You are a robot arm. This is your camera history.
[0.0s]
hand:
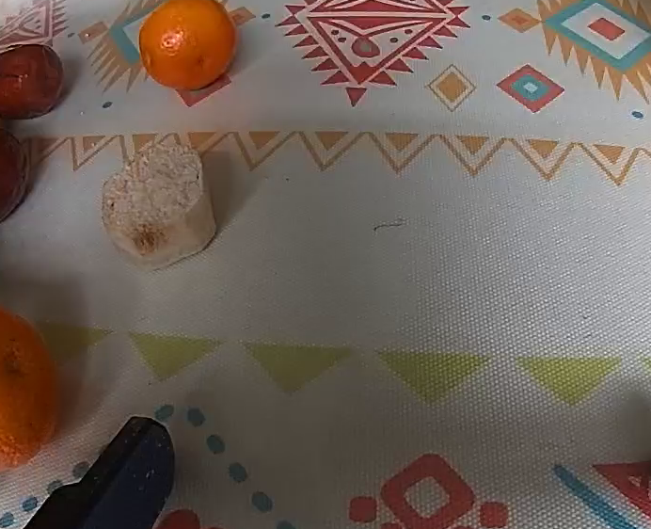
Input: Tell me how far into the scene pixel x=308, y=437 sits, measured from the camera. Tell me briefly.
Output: Estimated at 0.118 m.
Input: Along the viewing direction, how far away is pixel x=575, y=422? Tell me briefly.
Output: 0.111 m from the camera.
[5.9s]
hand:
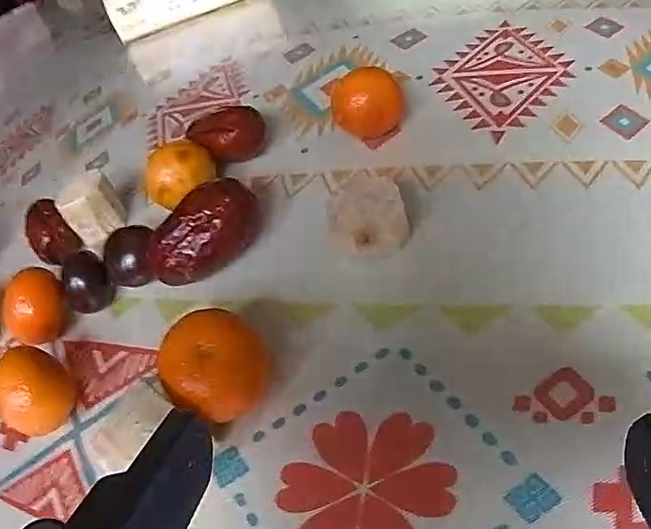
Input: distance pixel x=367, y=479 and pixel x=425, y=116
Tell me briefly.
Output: The distance is about 0.172 m.
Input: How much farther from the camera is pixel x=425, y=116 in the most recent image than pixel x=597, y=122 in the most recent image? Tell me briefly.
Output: Estimated 0.038 m.
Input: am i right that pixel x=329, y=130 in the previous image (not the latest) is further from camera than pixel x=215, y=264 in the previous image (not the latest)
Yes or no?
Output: Yes.
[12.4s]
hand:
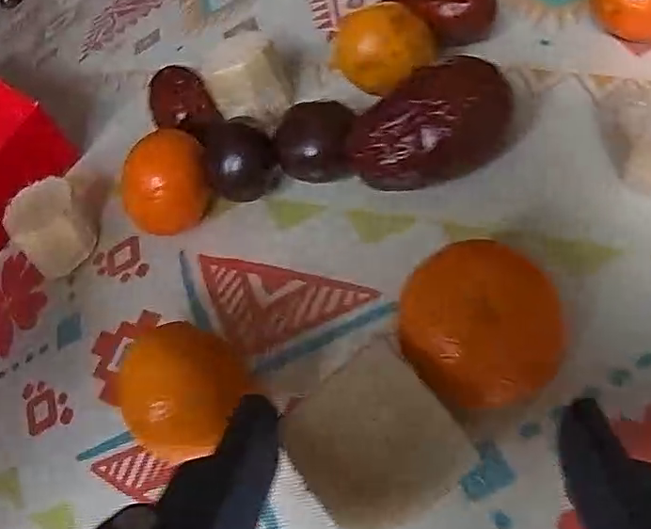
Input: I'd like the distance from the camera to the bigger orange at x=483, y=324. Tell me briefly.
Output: Around 0.109 m.
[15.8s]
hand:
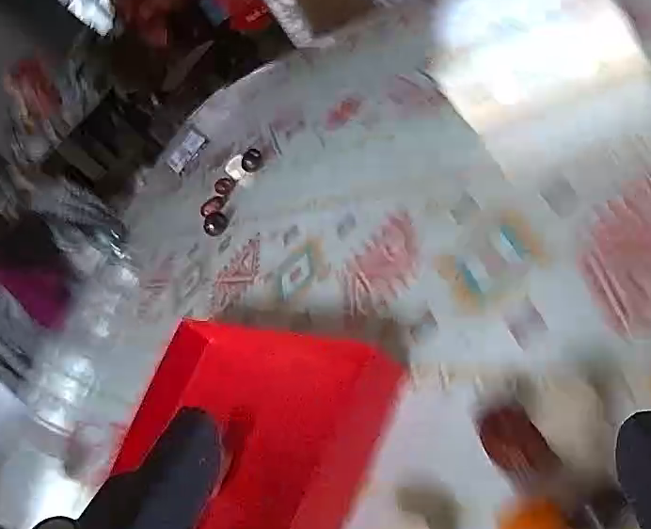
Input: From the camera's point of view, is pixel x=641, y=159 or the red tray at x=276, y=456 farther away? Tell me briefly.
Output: The red tray at x=276, y=456 is farther.
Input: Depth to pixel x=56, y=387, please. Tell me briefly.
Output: It's about 0.724 m away.
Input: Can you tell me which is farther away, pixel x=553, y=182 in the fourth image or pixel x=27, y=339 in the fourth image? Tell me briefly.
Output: Pixel x=27, y=339 in the fourth image is the more distant one.
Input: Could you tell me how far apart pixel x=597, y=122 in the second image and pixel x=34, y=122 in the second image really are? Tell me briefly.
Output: About 0.424 m.
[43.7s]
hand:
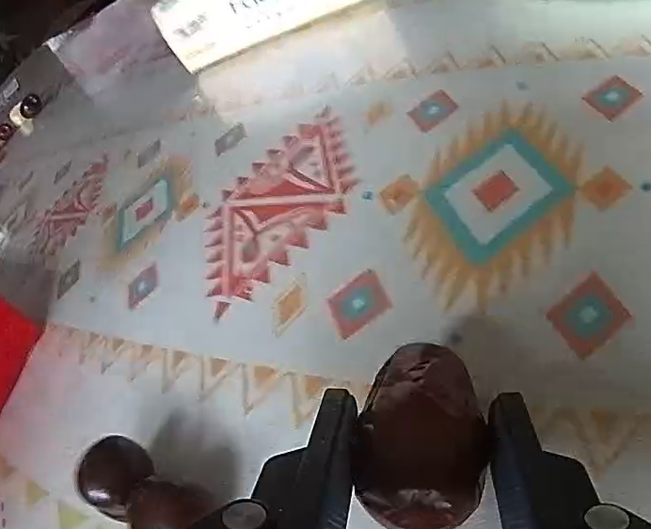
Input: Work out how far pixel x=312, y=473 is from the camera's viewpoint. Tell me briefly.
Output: The depth is 0.092 m.
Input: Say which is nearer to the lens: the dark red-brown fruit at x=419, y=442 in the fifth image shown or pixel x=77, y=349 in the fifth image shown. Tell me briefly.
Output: The dark red-brown fruit at x=419, y=442 in the fifth image shown is in front.
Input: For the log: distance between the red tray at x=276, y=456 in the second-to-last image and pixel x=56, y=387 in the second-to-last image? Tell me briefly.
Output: It's about 0.506 m.
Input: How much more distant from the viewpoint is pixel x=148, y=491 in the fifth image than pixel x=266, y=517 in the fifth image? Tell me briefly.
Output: Approximately 0.065 m.
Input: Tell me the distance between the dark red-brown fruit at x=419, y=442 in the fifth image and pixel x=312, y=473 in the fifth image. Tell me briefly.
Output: They're about 0.024 m apart.
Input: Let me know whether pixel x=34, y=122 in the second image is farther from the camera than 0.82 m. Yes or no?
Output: No.
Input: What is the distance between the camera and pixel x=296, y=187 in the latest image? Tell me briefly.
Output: I'd say 0.232 m.
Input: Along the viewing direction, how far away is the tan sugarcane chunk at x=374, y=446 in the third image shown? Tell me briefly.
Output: 0.103 m from the camera.
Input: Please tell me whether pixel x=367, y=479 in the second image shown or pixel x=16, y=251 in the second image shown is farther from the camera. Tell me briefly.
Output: Pixel x=16, y=251 in the second image shown is further away.
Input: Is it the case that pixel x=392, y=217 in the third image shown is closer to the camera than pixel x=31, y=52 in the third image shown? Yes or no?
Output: Yes.
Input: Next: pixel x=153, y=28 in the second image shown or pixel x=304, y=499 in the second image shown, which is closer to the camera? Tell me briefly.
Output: Pretty sure it's pixel x=304, y=499 in the second image shown.
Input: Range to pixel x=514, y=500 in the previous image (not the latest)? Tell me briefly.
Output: The camera is 0.232 m from pixel x=514, y=500 in the previous image (not the latest).
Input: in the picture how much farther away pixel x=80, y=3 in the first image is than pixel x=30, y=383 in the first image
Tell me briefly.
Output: My estimate is 0.143 m.
